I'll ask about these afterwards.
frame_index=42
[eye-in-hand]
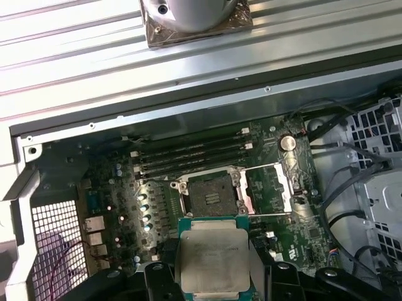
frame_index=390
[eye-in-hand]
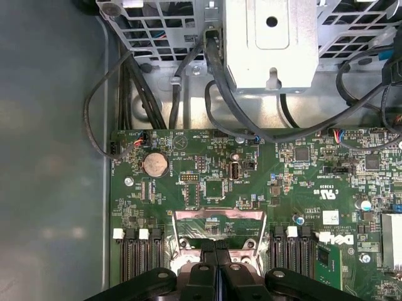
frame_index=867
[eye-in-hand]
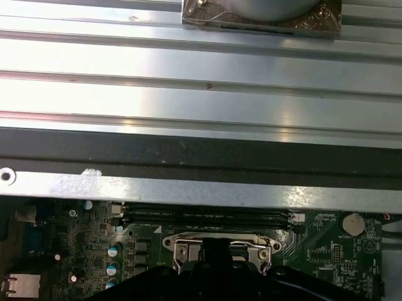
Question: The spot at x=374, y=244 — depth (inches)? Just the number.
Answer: 8.6

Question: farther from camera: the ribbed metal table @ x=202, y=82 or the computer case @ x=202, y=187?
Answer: ribbed metal table

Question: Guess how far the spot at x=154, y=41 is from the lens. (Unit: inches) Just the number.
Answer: 9.8

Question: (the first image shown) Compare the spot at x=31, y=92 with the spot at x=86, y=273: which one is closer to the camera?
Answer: spot at x=86, y=273

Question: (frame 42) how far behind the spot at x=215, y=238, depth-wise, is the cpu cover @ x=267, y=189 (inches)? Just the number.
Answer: 7.0

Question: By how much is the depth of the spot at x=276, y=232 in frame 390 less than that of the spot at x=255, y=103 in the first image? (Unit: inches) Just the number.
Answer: 2.2

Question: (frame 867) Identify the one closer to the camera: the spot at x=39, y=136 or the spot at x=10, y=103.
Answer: spot at x=39, y=136

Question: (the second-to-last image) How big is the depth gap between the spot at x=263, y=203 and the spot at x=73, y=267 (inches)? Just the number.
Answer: 1.9

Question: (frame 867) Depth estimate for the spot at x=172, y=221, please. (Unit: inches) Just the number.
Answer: 8.4

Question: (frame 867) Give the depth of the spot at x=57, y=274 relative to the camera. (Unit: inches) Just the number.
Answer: 8.1

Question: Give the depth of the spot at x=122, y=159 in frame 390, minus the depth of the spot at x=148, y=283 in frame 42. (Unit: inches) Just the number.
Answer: 4.5

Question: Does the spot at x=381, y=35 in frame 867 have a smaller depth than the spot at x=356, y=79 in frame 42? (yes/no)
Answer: no

